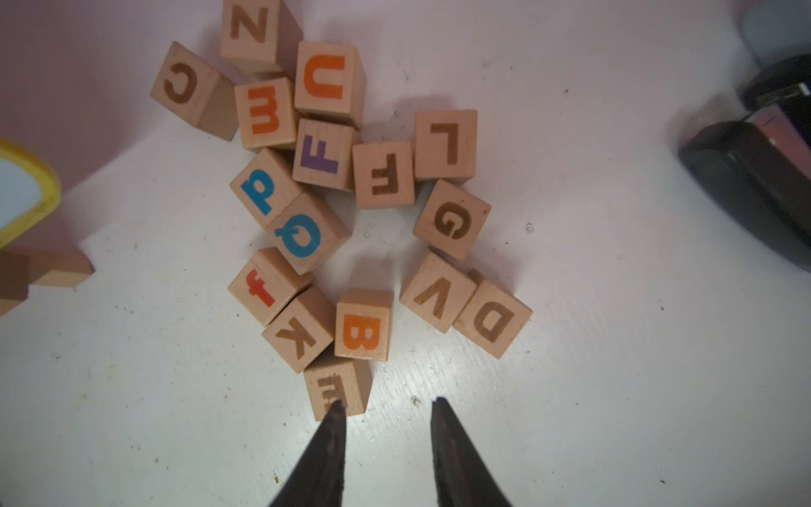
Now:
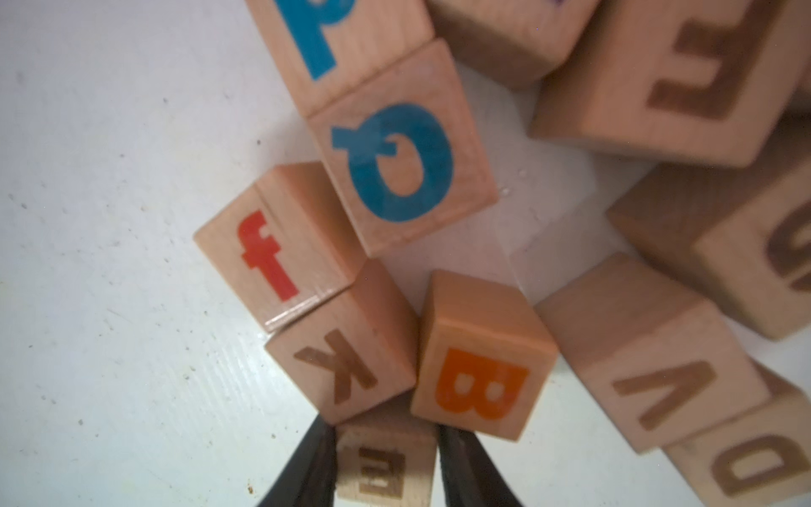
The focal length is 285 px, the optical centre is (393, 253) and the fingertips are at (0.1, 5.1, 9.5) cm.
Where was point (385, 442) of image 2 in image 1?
[328, 372]
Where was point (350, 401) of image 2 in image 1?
[305, 355]
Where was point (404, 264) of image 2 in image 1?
[330, 286]
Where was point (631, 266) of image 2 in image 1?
[425, 251]
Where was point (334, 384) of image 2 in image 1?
[296, 347]
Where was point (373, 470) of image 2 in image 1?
[328, 392]
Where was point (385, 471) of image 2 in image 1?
[334, 391]
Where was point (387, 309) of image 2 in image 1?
[318, 304]
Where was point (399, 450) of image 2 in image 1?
[336, 373]
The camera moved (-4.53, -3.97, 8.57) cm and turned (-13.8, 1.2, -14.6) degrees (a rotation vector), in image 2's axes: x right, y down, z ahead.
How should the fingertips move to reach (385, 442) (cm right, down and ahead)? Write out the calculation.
In image 1: (328, 372)
Lens distortion: small
With the camera's turn undone = (328, 372) rotated by (13.8, -1.2, 14.6) degrees = (308, 279)
Shift in y = 279 - 442 = -163 px
Pixels from centre = 279 - 253 = 26 px
Depth = (focal length * move down - pixels from centre * move ahead) / shift = (285 * (-3.97) - 26 * 8.57) / (-163) = (-1131.45 - 222.82) / (-163) = -1354.27 / (-163) = 8.3 cm
Right of the camera ~ -0.2 cm
Down from the camera ~ 5.1 cm
Offset = (right, down, depth) - fingertips = (-0.2, 5.1, 8.3) - (0.1, 5.1, 9.5) = (-0.3, 0.0, -1.2) cm
Between the fingers? yes
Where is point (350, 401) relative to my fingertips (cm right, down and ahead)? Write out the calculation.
In image 1: (305, 355)
Lens distortion: small
With the camera's turn undone = (305, 355) rotated by (13.8, -1.2, 14.6) degrees = (289, 259)
Shift in y = 259 - 401 = -142 px
Pixels from centre = 259 - 253 = 6 px
Depth = (focal length * move down - pixels from centre * move ahead) / shift = (285 * (-3.97) - 6 * 8.57) / (-142) = (-1131.45 - 51.42) / (-142) = -1182.87 / (-142) = 8.3 cm
Right of the camera ~ -1.3 cm
Down from the camera ~ 4.0 cm
Offset = (right, down, depth) - fingertips = (-1.3, 4.0, 8.3) - (0.1, 5.1, 9.5) = (-1.4, -1.1, -1.2) cm
Between the fingers? maybe
